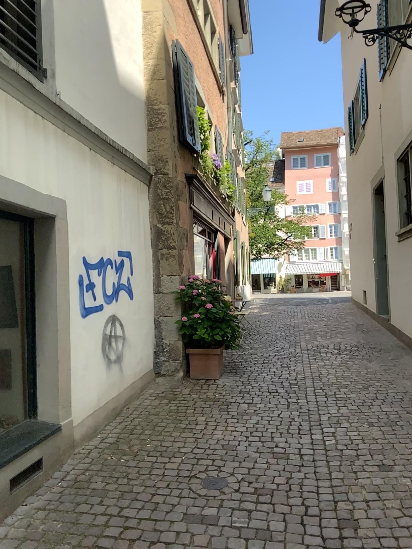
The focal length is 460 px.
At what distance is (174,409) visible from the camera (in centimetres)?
470

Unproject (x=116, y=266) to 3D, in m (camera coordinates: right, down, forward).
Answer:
(-0.93, -0.07, 4.69)

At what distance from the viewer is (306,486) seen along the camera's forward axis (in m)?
3.08

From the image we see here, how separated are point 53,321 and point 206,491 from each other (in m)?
1.67

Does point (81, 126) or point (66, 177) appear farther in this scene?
point (81, 126)

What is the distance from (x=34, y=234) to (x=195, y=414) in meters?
2.33

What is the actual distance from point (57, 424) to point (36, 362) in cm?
51

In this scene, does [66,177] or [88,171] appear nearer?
[66,177]

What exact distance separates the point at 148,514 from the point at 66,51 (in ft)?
11.8

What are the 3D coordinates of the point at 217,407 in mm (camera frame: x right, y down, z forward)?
(103, 1400, 4750)

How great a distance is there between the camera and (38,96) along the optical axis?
331 cm

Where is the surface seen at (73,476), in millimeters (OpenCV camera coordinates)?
(-961, 1460, 3281)

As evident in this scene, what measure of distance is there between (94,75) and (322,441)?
399 cm

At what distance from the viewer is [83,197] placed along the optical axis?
403 cm

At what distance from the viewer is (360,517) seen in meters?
2.69

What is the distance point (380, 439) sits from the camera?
3.75 m

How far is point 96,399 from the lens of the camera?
4.12 m

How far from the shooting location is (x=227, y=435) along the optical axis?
399cm

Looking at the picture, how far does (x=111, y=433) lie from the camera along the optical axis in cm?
407

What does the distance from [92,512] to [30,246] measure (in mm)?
1989
